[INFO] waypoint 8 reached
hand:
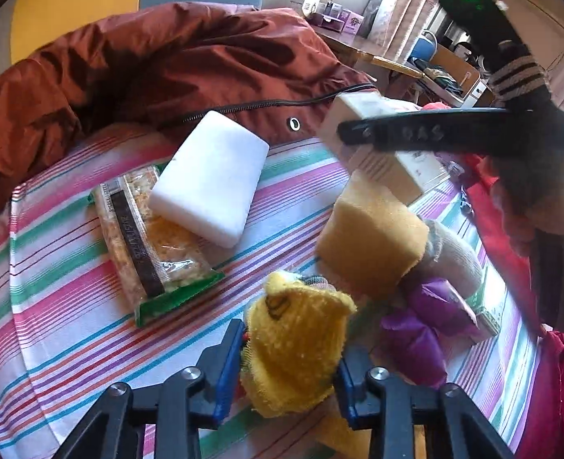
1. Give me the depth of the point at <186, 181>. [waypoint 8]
The point at <186, 181> appears at a camera distance of 0.133 metres.
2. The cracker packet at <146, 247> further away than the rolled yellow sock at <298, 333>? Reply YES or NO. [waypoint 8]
YES
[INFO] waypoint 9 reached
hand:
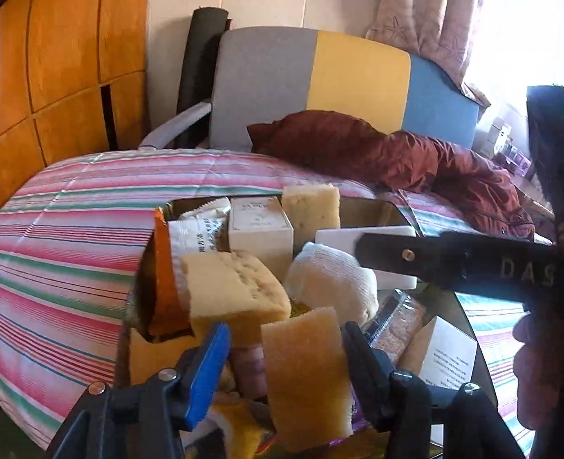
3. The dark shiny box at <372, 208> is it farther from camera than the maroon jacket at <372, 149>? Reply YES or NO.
NO
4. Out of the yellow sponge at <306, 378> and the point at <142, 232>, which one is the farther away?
In terms of distance to the camera, between the yellow sponge at <306, 378> and the point at <142, 232> the larger belongs to the point at <142, 232>.
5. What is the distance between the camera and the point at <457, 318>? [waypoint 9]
The distance between the camera and the point at <457, 318> comes out to 0.176 metres.
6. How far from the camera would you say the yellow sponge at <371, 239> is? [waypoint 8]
The camera is separated from the yellow sponge at <371, 239> by 0.137 metres.
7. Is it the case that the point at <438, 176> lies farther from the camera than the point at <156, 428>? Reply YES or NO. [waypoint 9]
YES
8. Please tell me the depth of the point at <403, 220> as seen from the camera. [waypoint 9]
The camera is separated from the point at <403, 220> by 0.273 metres.
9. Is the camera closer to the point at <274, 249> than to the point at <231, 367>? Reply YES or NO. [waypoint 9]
NO
